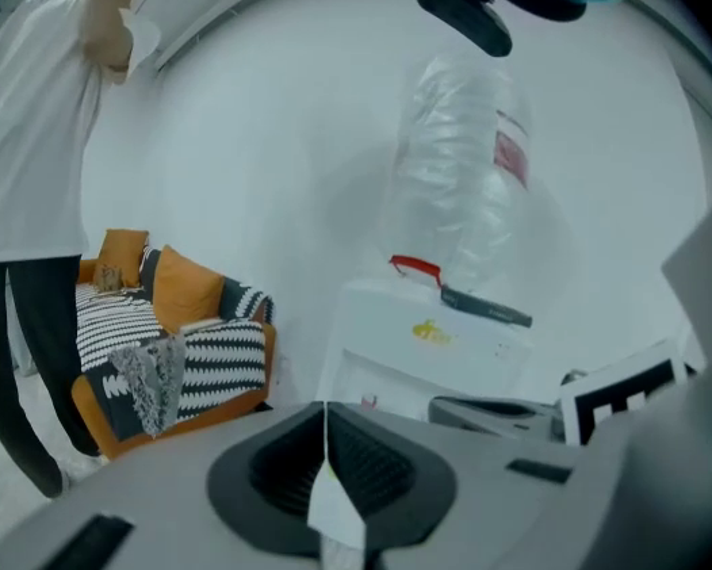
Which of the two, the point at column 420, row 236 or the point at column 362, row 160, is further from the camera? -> the point at column 362, row 160
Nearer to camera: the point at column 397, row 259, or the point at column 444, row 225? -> the point at column 444, row 225
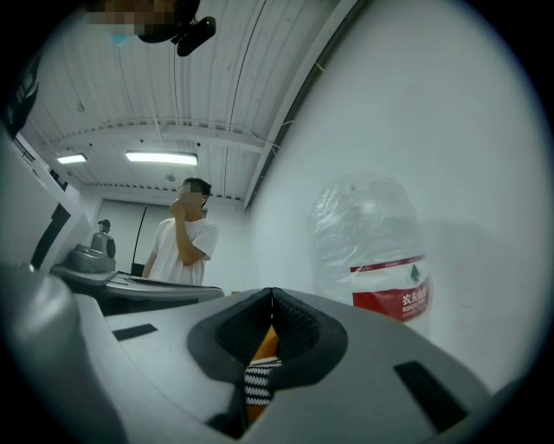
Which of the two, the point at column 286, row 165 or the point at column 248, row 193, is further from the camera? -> the point at column 248, row 193
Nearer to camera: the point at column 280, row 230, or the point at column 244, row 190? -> the point at column 280, row 230
